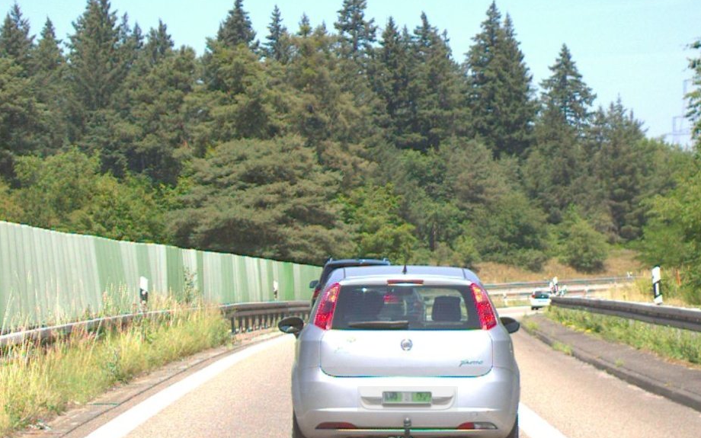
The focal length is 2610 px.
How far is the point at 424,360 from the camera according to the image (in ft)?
58.0

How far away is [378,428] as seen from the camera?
17.6 meters

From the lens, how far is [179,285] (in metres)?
47.4

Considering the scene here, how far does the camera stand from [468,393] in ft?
57.9

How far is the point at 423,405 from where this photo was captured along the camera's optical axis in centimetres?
1775

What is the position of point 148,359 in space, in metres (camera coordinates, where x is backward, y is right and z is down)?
(-33.41, -2.59, 1.79)

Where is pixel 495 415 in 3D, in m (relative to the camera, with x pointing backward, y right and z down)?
(-17.65, 0.98, 1.32)

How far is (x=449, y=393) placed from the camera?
17662 millimetres

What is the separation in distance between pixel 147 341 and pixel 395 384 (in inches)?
715

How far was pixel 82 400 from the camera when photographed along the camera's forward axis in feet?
86.3

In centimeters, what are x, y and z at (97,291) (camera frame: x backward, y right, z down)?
(-3572, -347, 99)

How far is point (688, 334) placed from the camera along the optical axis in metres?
42.1

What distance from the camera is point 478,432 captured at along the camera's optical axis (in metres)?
17.6
